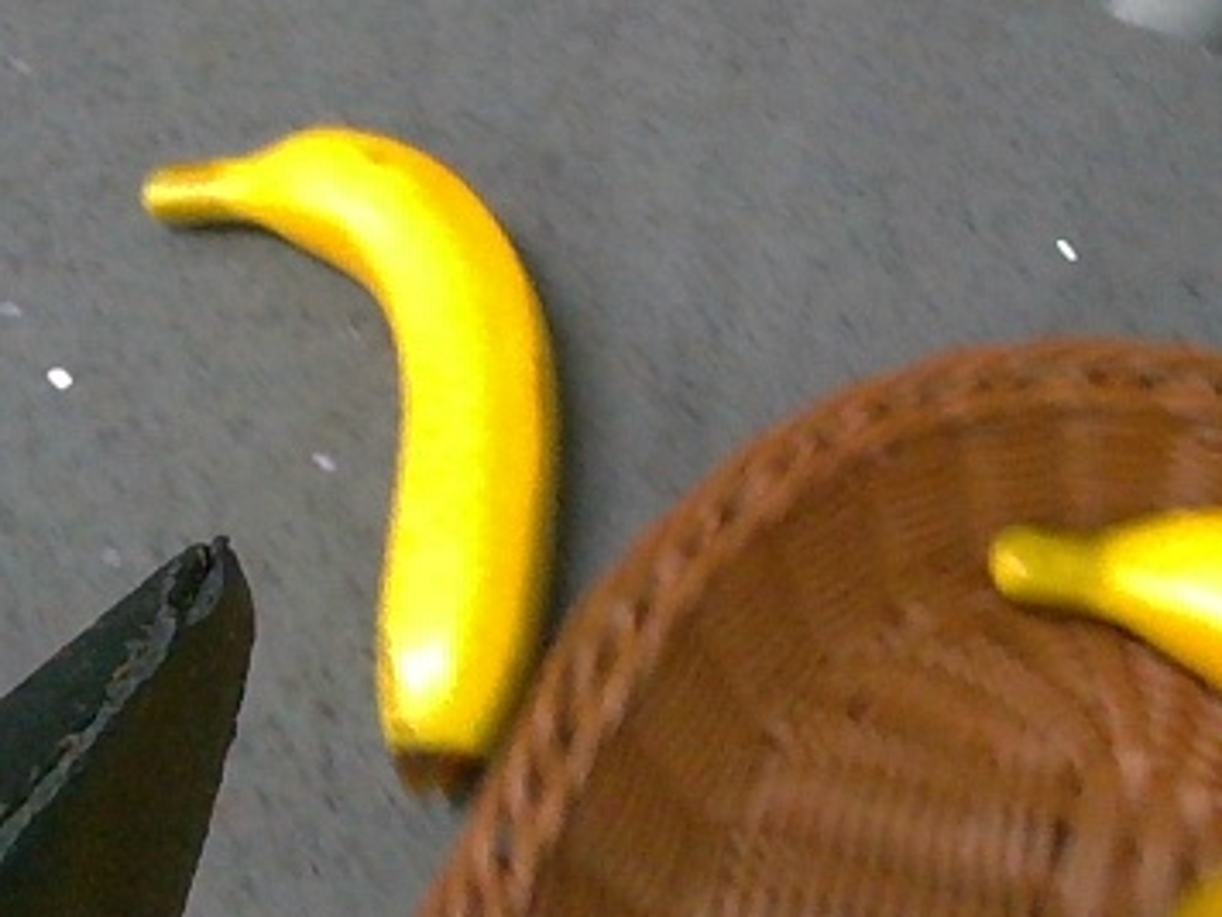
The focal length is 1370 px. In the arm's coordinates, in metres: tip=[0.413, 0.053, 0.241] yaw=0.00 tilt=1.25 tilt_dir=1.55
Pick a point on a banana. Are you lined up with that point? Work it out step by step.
Banana: pixel (369, 204)
Going straight down, the gripper lands: below the image
Error right in the image ≈ -0.071 m
Error up in the image ≈ 0.195 m
Image right, in the arm's axes = (cos(yaw), sin(yaw)) = (cos(0.00), sin(0.00)) = (1.000, 0.000)
Image up, in the arm's axes = (-sin(yaw), cos(yaw)) = (0.000, 1.000)
Move = error right × image right + error up × image up = -0.071 × (1.000, 0.000) + 0.195 × (0.000, 1.000) = (-0.071, 0.195) m
Target = tip + move = (0.413, 0.053) + (-0.071, 0.195) = (0.342, 0.248) m
Distance to move = √((-0.071)² + 0.195²) = 0.208 m
Lined up (within 0.02 m)? 0.208 ≥ 0.02, so no
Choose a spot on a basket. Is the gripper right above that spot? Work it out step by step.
Basket: pixel (822, 805)
Going straight down, the gripper lands: below the image
Error right in the image ≈ 0.042 m
Error up in the image ≈ 0.056 m
Image right, in the arm's axes = (cos(yaw), sin(yaw)) = (cos(0.00), sin(0.00)) = (1.000, 0.000)
Image up, in the arm's axes = (-sin(yaw), cos(yaw)) = (0.000, 1.000)
Move = error right × image right + error up × image up = 0.042 × (1.000, 0.000) + 0.056 × (0.000, 1.000) = (0.042, 0.056) m
Target = tip + move = (0.413, 0.053) + (0.042, 0.056) = (0.455, 0.109) m
Distance to move = √(0.042² + 0.056²) = 0.070 m
Lined up (within 0.02 m)? 0.070 ≥ 0.02, so no
